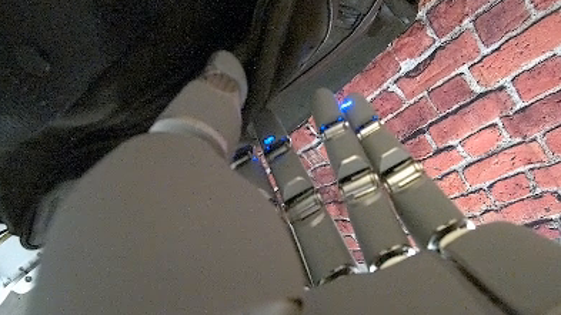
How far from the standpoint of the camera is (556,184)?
66.8 centimetres

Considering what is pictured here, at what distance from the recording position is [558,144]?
0.630 m

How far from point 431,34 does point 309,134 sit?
391 mm

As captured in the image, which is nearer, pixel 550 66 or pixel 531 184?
pixel 550 66

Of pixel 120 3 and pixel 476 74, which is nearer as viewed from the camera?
pixel 120 3

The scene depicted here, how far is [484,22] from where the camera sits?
23.85 inches

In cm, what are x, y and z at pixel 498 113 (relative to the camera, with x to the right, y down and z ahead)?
(47.9, -8.7, 66.8)

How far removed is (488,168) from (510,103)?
16.3 centimetres

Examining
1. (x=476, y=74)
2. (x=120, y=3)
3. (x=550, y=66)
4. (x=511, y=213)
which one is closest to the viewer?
(x=120, y=3)

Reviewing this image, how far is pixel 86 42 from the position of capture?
147 millimetres

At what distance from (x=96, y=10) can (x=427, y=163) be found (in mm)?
827

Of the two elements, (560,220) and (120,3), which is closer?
(120,3)

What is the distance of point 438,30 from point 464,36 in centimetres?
5.1

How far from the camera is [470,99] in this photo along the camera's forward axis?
687 mm

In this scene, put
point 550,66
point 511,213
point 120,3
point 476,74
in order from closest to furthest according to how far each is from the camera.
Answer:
1. point 120,3
2. point 550,66
3. point 476,74
4. point 511,213

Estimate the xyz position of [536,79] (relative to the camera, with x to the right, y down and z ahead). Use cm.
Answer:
(50.6, -14.1, 60.3)

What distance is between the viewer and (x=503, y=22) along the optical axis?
590 mm

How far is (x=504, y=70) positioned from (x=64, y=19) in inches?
28.87

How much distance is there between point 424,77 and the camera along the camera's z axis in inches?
28.35

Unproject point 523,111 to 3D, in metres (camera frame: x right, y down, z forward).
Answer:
(0.515, -0.088, 0.641)

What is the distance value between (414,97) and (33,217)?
739 millimetres

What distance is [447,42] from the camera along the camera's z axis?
658 mm

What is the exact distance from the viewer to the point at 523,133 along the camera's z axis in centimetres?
66.1
